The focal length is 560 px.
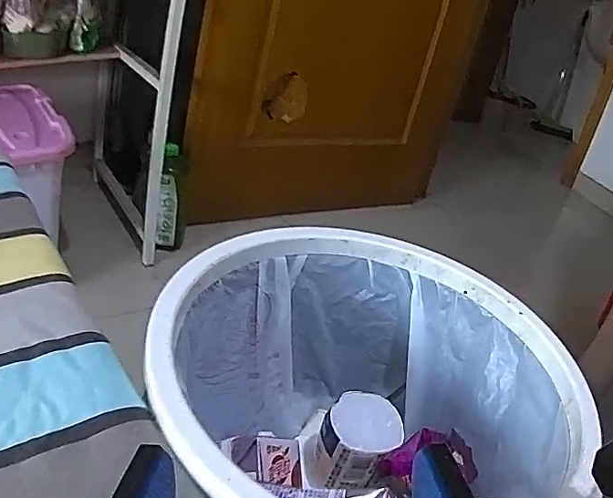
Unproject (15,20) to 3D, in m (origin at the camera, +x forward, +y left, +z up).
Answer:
(0.972, 0.586, 0.484)

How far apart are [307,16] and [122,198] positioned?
0.597 m

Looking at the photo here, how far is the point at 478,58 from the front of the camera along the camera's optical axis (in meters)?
2.744

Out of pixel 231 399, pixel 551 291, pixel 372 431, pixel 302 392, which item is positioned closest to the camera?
pixel 372 431

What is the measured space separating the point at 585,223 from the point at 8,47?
2101 mm

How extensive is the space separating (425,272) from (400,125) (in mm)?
1231

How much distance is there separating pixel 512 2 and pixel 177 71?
2282 mm

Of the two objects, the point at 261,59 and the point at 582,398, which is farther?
the point at 261,59

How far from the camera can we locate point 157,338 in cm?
25.1

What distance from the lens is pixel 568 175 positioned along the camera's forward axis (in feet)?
8.105

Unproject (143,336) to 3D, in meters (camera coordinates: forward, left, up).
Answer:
(0.993, 0.300, -0.157)

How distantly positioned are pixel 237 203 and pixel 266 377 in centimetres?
101.8

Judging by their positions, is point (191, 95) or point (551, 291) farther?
point (551, 291)

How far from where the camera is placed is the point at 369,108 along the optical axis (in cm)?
143.9

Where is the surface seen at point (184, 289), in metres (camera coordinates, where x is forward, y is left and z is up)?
(0.286, 0.063, -0.021)

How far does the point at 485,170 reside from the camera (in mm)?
2278

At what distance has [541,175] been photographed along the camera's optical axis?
2493 mm

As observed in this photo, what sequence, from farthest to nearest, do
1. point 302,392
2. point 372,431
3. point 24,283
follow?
point 302,392
point 372,431
point 24,283

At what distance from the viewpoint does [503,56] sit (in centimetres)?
287.9

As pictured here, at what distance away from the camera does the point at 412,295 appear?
381mm

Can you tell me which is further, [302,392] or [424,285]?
[302,392]

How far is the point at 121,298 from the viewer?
1.067 m

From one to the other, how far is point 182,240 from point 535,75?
2.770 meters
